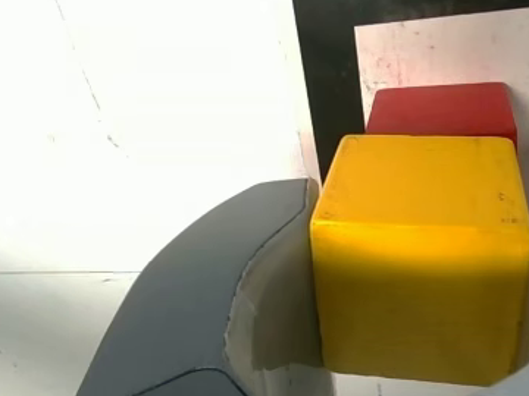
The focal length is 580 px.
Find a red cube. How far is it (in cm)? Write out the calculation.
Position in the image: (443, 109)
Endpoints: (372, 104), (511, 113)
Size in pixels = √((511 − 372)² + (113 − 104)²) = 139 px
Actual size ≈ 4.0 cm
Distance = focal length × actual size ÷ size in pixels = 580 × 4.0 ÷ 139 = 16.7 cm
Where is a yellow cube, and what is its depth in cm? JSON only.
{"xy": [420, 257], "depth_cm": 10.1}
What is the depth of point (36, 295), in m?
0.267
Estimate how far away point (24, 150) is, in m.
0.223
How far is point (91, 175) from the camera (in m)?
0.224
